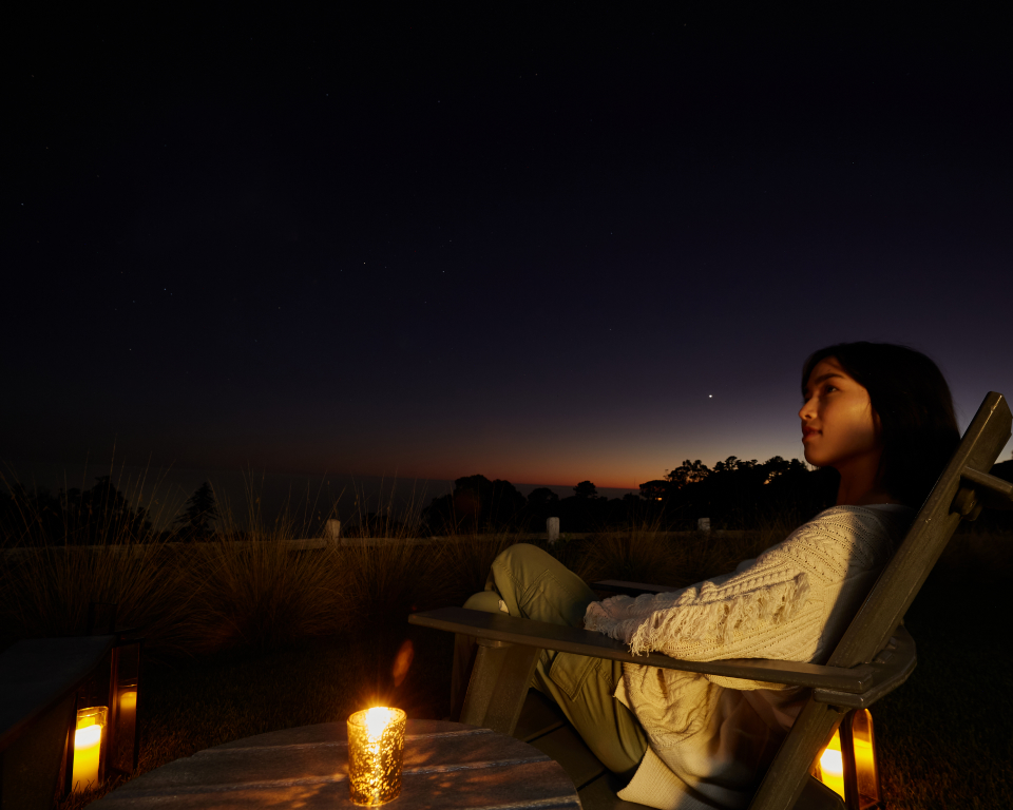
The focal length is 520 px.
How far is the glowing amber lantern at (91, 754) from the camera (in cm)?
182.5
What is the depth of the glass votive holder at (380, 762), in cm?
82.2
